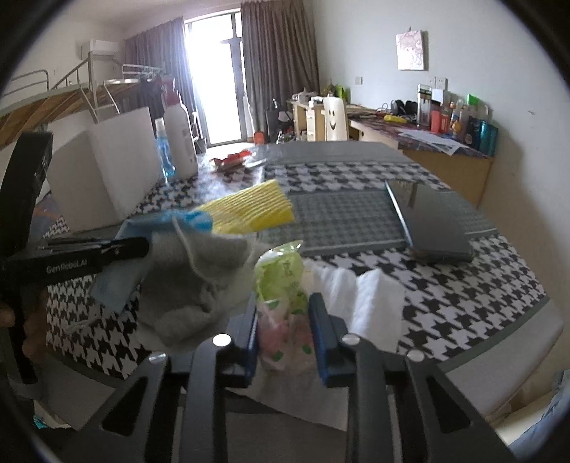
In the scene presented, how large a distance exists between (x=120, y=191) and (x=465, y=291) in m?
0.446

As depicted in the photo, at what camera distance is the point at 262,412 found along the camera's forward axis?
0.097 meters

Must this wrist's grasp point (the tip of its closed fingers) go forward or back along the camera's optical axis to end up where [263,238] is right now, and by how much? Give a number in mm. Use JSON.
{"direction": "forward", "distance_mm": 90}

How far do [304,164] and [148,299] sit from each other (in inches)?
13.29

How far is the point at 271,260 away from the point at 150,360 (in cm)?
8.2

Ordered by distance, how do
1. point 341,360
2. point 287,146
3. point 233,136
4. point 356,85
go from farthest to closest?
point 233,136 → point 356,85 → point 287,146 → point 341,360

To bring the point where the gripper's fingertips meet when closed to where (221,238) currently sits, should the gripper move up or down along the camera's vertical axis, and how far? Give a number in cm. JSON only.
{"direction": "up", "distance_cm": 4.0}

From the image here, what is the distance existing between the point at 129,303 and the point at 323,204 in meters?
0.243

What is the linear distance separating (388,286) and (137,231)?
0.664 ft

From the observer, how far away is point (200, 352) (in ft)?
0.235

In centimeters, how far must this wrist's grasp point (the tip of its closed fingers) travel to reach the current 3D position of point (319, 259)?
7.2

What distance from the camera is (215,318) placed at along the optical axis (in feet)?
0.442

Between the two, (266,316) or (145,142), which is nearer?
(266,316)

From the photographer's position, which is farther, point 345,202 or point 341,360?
point 345,202

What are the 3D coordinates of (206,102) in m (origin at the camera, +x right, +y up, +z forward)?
(-1.404, 2.502, 3.112)

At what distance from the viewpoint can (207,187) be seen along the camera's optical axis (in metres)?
0.336

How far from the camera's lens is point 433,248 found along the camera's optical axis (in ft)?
0.572

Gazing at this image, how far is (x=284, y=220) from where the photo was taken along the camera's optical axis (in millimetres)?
204

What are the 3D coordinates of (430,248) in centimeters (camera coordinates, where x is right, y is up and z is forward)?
(13.7, -0.5, 17.4)

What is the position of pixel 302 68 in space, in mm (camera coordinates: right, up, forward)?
(283, 2921, 2776)

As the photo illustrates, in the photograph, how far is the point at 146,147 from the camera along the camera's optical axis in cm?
32.1

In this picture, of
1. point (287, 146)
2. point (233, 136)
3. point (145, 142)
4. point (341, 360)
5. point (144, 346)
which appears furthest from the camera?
point (233, 136)

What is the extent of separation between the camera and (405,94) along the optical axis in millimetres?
1090

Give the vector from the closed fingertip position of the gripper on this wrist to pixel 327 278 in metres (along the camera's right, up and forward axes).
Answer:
(0.032, 0.009, 0.039)

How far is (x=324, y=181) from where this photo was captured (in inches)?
12.58

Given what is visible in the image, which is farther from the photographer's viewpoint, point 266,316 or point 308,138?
point 308,138

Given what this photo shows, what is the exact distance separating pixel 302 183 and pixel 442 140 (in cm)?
74.1
